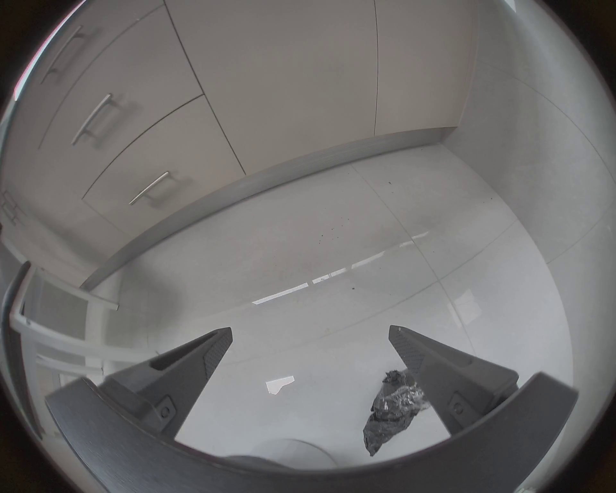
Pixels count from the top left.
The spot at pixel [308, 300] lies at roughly 13 in from the camera.
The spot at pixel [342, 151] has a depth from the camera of 19 in.
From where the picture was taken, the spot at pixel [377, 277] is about 13 in away.
